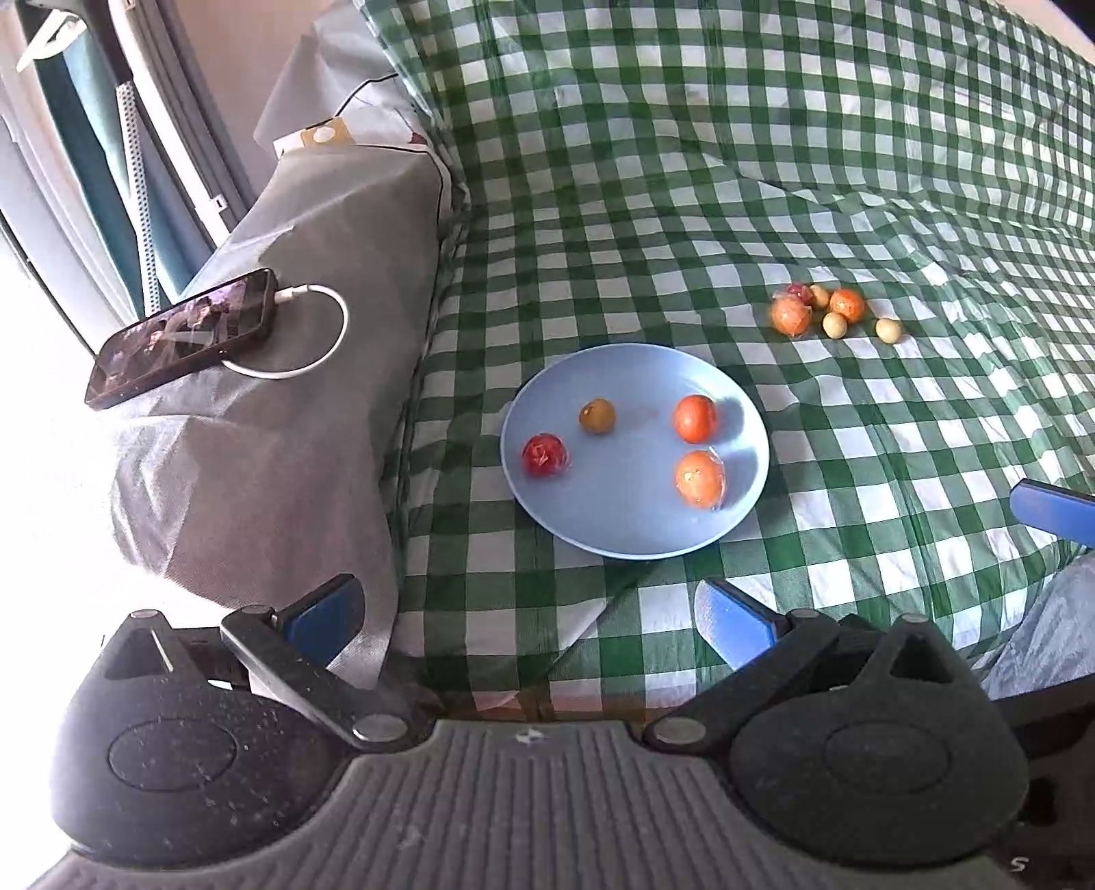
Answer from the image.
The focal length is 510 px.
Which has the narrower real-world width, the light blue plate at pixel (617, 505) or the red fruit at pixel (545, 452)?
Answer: The red fruit.
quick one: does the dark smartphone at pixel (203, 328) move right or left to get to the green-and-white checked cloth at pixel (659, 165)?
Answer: Right.
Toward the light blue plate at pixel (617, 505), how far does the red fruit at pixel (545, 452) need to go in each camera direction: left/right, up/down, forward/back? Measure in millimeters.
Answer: 50 millimetres to the right, 37 millimetres down, 4 millimetres back.
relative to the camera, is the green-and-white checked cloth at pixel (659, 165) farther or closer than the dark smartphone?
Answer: Farther.
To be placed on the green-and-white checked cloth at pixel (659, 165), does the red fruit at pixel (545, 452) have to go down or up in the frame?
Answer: Up.
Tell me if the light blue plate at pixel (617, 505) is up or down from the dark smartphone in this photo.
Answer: Down.
